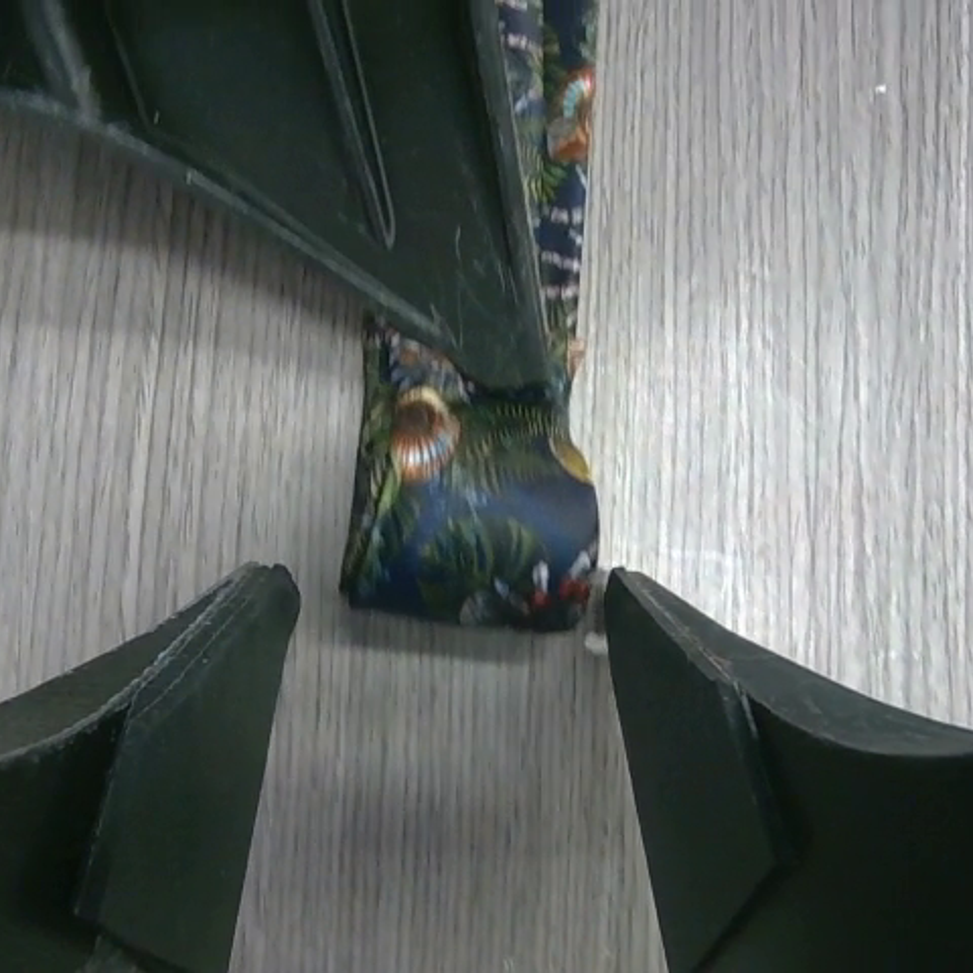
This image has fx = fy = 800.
Measured at the fingertips, my distance to the fabric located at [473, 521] is 2.7 cm.
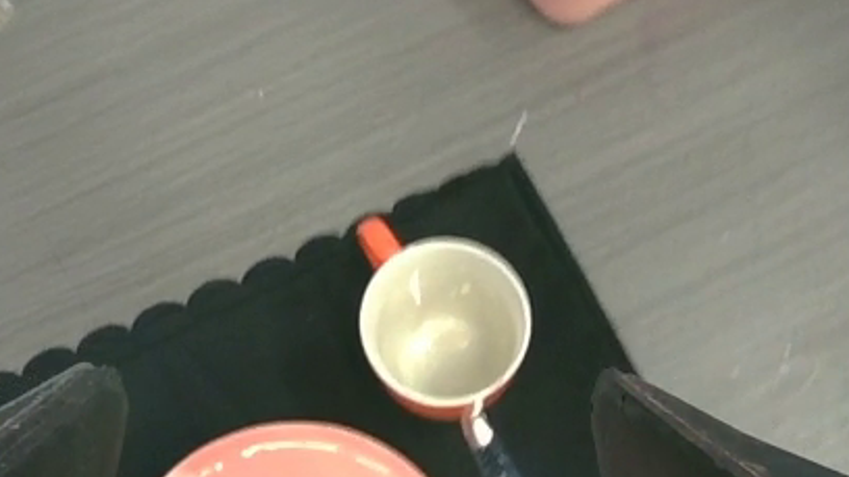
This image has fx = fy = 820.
Measured at the fingertips, my distance to the black placemat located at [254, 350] is 36.1 cm.
